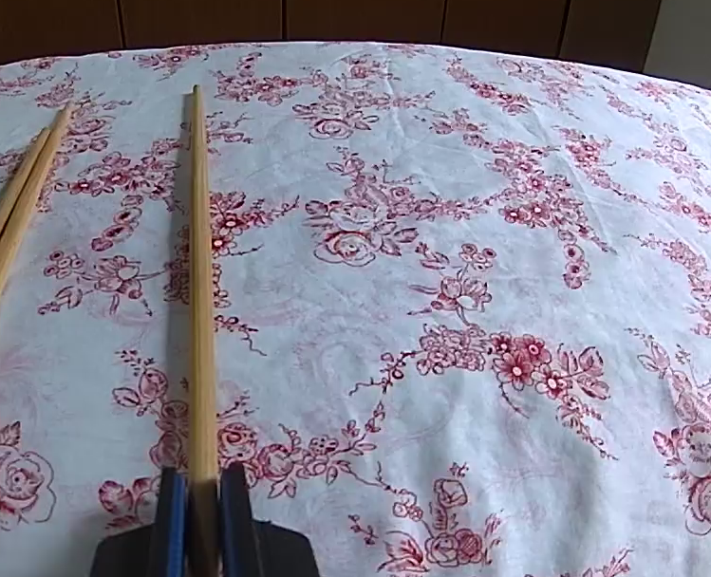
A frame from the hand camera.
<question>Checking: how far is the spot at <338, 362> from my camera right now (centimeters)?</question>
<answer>15.6</answer>
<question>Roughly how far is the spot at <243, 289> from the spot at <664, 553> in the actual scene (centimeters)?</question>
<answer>14.2</answer>
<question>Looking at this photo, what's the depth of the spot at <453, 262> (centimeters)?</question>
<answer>19.4</answer>
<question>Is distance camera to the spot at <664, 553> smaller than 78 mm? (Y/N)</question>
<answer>N.</answer>
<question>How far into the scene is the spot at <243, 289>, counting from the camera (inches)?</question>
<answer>6.7</answer>
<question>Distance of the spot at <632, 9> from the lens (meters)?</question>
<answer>1.477</answer>
